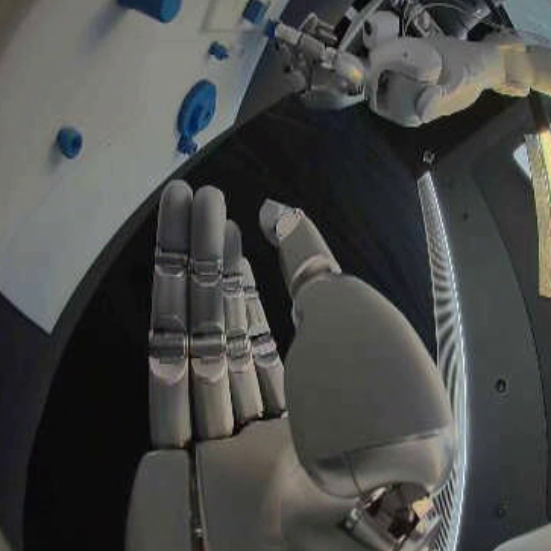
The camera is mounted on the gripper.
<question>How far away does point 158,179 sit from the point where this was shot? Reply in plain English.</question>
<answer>It's 9.2 inches away.</answer>
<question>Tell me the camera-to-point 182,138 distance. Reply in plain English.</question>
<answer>Its depth is about 8.9 inches.</answer>
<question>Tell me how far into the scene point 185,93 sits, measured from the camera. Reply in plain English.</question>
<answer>Point 185,93 sits about 7.0 inches away.</answer>
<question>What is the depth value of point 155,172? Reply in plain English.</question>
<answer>Its depth is about 8.6 inches.</answer>
